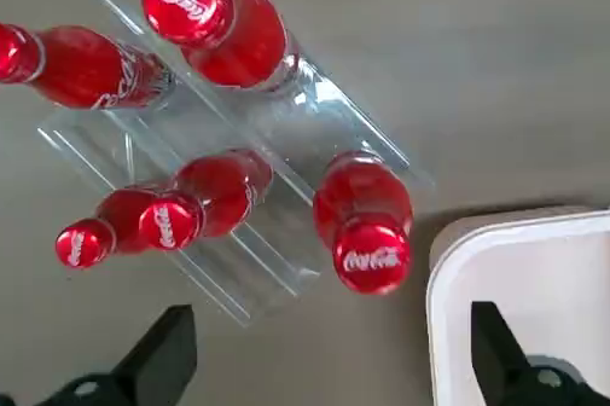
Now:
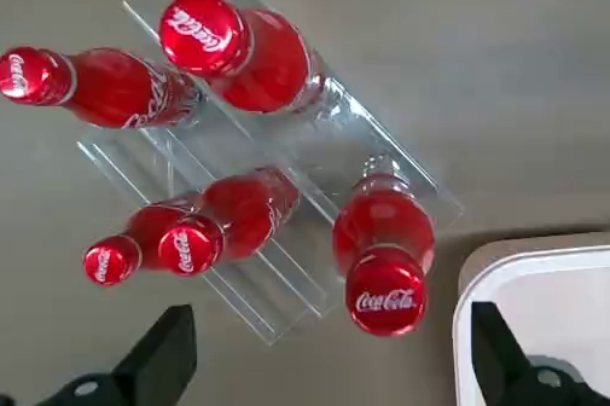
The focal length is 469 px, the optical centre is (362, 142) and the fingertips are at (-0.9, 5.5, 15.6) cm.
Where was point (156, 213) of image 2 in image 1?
[129, 195]
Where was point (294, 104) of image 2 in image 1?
[270, 80]
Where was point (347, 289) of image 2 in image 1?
[332, 253]
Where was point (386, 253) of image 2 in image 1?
[369, 217]
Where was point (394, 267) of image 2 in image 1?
[378, 229]
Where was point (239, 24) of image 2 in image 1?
out of view
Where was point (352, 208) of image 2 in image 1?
[330, 181]
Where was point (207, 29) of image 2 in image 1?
out of view
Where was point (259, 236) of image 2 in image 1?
[236, 213]
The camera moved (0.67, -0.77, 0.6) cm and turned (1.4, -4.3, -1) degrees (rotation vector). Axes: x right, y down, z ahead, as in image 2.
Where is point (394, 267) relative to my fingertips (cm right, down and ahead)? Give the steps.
Match in image 1: (378, 229)
Lens distortion: small
With the camera's turn undone = (378, 229) rotated by (-1.4, 4.3, 1) degrees = (412, 242)
Shift in y = 242 - 267 = -25 px
Pixels from centre = 242 - 142 = 100 px
Depth = (focal length * move down - pixels from centre * move ahead) / shift = (469 * (-0.77) - 100 * 0.6) / (-25) = (-361.13 - 60) / (-25) = -421.13 / (-25) = 16.8 cm
Right of the camera = (x - centre x) * depth / focal length = (394 - 362) * 16.8 / 469 = 1.1 cm
Down from the camera = (y - centre y) * depth / focal length = (267 - 142) * 16.8 / 469 = 4.5 cm
Offset = (right, down, depth) - fingertips = (1.1, 4.5, 16.8) - (-0.9, 5.5, 15.6) = (2.0, -1.0, 1.2) cm
Would the fingertips close on that exact spot? maybe
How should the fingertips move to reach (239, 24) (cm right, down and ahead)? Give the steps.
Match in image 1: out of view, so can't triangulate
Depth by eye: about 15.9 cm
Right of the camera = (x - centre x) * depth / focal length = (239 - 362) * 15.9 / 469 = -4.2 cm
Down from the camera = (y - centre y) * depth / focal length = (24 - 142) * 15.9 / 469 = -4.0 cm
Offset = (right, down, depth) - fingertips = (-4.2, -4.0, 15.9) - (-0.9, 5.5, 15.6) = (-3.3, -9.5, 0.3) cm
Would the fingertips close on that exact spot? no
